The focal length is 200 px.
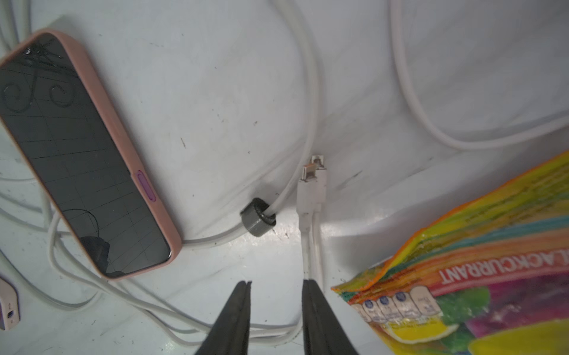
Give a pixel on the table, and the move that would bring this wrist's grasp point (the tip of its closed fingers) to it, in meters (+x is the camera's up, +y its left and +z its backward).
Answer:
(216, 92), offset (0.096, 0.036, -0.018)

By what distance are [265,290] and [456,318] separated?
0.109 m

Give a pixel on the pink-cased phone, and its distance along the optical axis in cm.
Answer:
[77,148], 12.9 cm

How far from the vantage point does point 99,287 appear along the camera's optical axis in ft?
0.629

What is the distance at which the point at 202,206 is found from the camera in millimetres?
137

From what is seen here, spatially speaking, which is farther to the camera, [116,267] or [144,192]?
[116,267]

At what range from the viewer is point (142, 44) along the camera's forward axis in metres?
0.114

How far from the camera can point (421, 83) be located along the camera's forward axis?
0.300 ft

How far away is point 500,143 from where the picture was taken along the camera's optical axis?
0.091 m

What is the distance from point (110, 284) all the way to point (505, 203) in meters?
0.293

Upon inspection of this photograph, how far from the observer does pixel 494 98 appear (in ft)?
0.286

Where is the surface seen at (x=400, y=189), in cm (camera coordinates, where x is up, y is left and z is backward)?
(-0.6, -6.6, -10.7)

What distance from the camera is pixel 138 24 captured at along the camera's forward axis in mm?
111

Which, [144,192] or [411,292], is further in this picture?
[144,192]

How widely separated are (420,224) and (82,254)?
275 millimetres

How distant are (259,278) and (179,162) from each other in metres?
0.094

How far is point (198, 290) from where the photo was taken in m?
0.163

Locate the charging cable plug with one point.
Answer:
[313, 178]

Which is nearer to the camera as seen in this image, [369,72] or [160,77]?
[369,72]

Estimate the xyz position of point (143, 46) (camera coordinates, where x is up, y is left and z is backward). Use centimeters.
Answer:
(7.0, 7.7, -11.4)
